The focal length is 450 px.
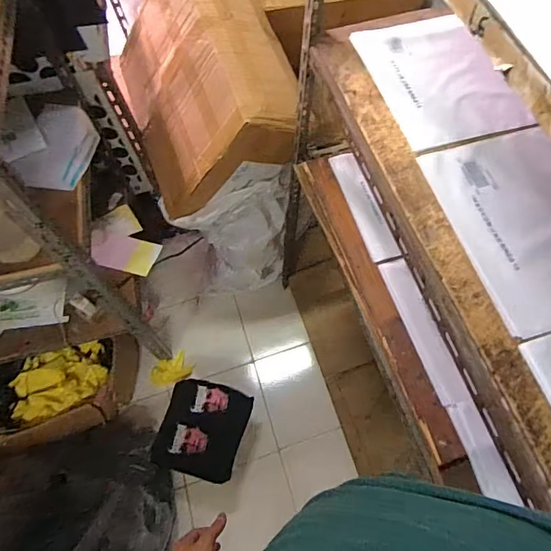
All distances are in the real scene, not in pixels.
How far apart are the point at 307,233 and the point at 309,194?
480mm

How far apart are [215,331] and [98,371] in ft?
1.33

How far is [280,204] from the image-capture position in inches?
50.81

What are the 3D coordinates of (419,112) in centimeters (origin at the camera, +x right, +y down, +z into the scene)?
(23.9, -27.2, 71.0)

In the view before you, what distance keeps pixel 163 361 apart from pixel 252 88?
97.4 cm

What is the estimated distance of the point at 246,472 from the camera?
1421mm

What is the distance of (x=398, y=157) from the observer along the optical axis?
67.8 cm

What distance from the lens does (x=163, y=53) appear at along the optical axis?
1160 millimetres

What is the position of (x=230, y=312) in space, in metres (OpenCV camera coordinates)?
(-0.163, 0.132, 1.656)

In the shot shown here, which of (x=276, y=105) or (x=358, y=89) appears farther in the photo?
(x=276, y=105)

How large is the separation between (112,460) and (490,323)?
4.530 ft

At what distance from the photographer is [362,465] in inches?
53.99

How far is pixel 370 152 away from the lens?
68.7 cm

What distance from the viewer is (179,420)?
132.4 centimetres

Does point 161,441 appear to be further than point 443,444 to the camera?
Yes

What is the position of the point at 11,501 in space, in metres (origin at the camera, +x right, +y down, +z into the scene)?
(-0.778, 0.665, 1.426)

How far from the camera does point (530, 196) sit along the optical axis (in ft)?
2.03

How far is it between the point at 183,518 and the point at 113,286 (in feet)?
2.29

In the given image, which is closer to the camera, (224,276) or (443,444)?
(443,444)

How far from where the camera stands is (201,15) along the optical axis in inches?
41.22

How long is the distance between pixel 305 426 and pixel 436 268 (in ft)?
3.25

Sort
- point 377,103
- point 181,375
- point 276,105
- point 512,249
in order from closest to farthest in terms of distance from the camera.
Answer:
point 512,249 → point 377,103 → point 276,105 → point 181,375

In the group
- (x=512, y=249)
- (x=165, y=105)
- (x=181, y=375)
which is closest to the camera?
(x=512, y=249)
